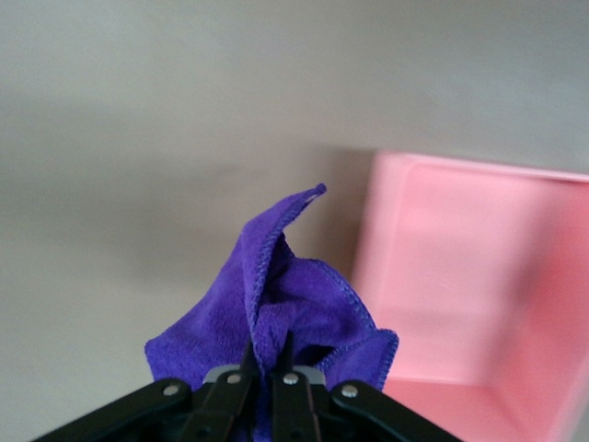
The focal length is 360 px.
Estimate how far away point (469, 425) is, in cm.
42.7
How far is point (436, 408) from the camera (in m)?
0.444
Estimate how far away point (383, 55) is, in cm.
35.2
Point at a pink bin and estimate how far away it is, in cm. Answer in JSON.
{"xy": [473, 260], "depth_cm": 42.4}
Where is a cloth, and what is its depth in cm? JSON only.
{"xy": [269, 292], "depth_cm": 17.1}
